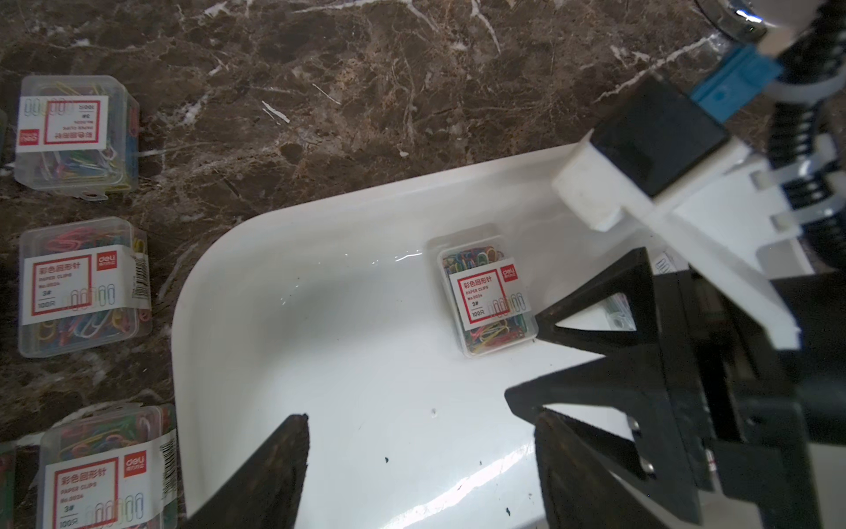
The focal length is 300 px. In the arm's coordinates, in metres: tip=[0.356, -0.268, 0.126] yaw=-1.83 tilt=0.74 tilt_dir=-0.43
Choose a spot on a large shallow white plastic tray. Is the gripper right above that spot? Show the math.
Large shallow white plastic tray: at (313, 320)
Going straight down, the gripper lands at: (394, 388)
Offset right in the image ≈ -0.055 m
Offset up in the image ≈ 0.041 m
Image right, in the arm's axes = (cos(yaw), sin(yaw)) = (cos(-1.83), sin(-1.83)) = (-0.256, -0.967)
Image up, in the arm's axes = (-sin(yaw), cos(yaw)) = (0.967, -0.256)
Move = offset right × image right + offset up × image up = -0.055 × (-0.256, -0.967) + 0.041 × (0.967, -0.256) = (0.054, 0.043) m
Target = tip + move = (0.356, -0.268) + (0.054, 0.043) = (0.410, -0.225) m
Length of the move = √(0.054² + 0.043²) = 0.069 m
Lined up (within 0.02 m)? 0.069 ≥ 0.02, so no
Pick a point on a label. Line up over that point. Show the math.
Label: at (72, 125)
Going straight down, the gripper lands at: (394, 388)
Offset right in the image ≈ -0.204 m
Offset up in the image ≈ 0.148 m
Image right, in the arm's axes = (cos(yaw), sin(yaw)) = (cos(-1.83), sin(-1.83)) = (-0.256, -0.967)
Image up, in the arm's axes = (-sin(yaw), cos(yaw)) = (0.967, -0.256)
Move = offset right × image right + offset up × image up = -0.204 × (-0.256, -0.967) + 0.148 × (0.967, -0.256) = (0.195, 0.159) m
Target = tip + move = (0.356, -0.268) + (0.195, 0.159) = (0.551, -0.109) m
Length of the move = √(0.195² + 0.159²) = 0.252 m
Already lined up (within 0.02 m)? 0.252 ≥ 0.02, so no
